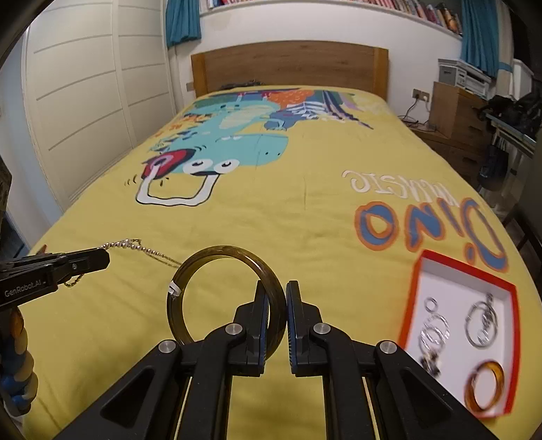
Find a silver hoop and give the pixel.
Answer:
(479, 325)

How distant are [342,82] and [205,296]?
66.12 inches

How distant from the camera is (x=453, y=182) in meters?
0.441

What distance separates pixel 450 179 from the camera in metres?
0.448

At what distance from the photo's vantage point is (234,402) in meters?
0.153

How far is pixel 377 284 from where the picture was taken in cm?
24.5

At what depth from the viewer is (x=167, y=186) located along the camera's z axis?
481mm

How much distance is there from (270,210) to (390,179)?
293 millimetres

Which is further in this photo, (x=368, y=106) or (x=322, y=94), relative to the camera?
(x=322, y=94)

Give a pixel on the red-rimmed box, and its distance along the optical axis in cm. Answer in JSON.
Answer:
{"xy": [415, 290], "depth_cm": 20.1}

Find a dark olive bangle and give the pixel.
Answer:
(199, 262)

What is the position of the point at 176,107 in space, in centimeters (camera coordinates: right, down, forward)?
(-89.4, -107.2, 169.5)

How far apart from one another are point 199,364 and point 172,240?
1.039 ft

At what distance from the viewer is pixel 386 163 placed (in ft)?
1.693

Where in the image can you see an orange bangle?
(484, 391)

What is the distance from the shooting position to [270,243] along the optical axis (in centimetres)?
31.4

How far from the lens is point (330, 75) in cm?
131.1

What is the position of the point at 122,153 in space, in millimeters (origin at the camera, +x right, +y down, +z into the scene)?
(-1000, -463, 1157)

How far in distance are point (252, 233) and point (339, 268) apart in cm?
14.3

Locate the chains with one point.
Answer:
(132,246)

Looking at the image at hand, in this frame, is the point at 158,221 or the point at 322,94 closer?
the point at 158,221
